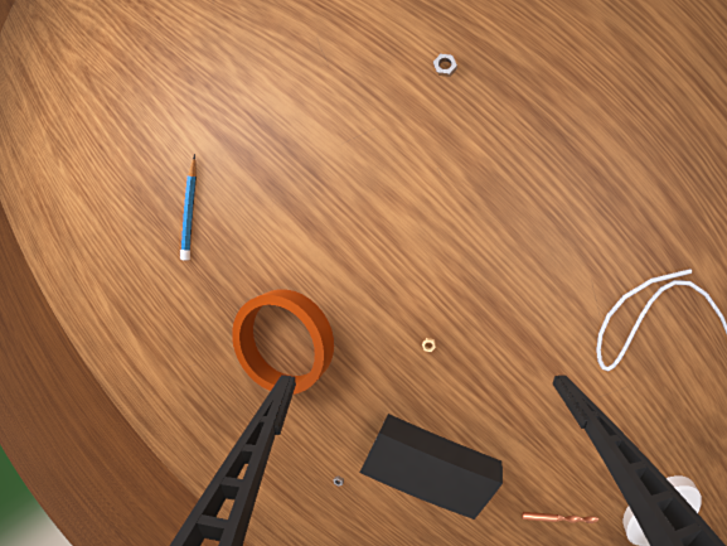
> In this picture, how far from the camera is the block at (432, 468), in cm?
28.8cm
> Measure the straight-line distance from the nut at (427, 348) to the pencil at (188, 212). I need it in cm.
25.9cm
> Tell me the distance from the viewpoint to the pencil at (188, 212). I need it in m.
0.346m
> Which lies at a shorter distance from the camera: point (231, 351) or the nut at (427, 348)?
the nut at (427, 348)
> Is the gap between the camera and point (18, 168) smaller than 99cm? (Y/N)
Y
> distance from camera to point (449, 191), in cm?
28.1cm
